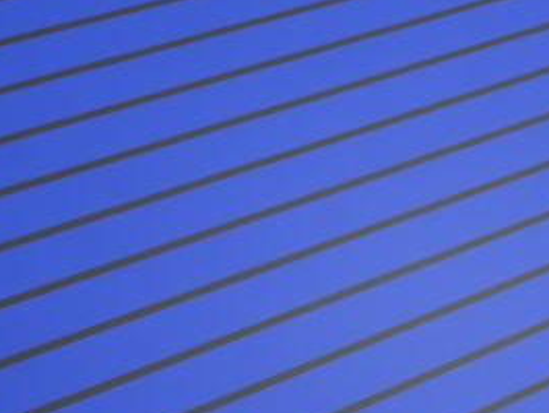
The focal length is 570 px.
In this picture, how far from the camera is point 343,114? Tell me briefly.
I'd estimate 20.7 cm.

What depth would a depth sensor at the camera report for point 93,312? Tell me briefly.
17.6 cm.

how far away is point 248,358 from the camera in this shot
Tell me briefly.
17.6 cm from the camera.

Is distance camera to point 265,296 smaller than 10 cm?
No.

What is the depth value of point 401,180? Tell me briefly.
Roughly 20.1 cm from the viewpoint.

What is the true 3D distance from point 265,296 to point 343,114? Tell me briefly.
Approximately 7.1 cm.

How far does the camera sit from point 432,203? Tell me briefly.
It's about 20.0 cm away.

